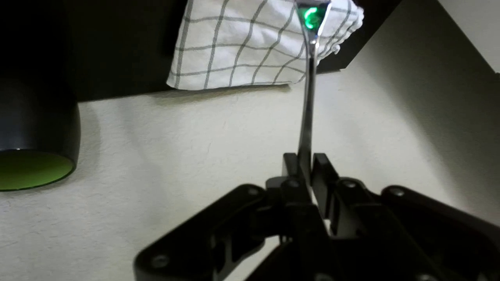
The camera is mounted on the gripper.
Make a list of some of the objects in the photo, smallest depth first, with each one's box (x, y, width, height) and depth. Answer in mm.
black and green mug: [0, 75, 80, 116]; 240 mm
white checkered cloth: [167, 0, 196, 90]; 330 mm

